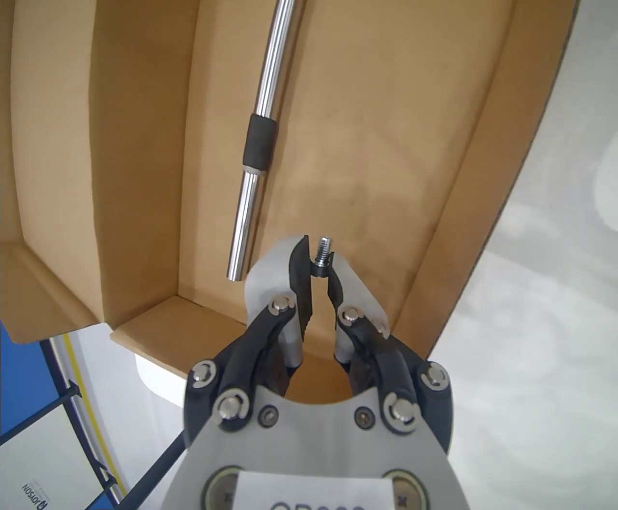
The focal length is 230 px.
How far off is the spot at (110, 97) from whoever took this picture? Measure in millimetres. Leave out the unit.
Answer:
132
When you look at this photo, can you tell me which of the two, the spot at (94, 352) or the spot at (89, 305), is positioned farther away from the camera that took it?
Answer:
spot at (94, 352)
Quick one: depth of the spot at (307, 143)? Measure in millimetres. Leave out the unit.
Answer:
154
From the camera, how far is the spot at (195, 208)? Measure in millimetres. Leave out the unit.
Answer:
191
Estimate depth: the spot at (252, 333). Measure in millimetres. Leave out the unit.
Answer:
84
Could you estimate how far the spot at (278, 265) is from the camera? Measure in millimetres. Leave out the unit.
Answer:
110
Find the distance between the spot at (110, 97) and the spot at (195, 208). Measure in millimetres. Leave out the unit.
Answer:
87
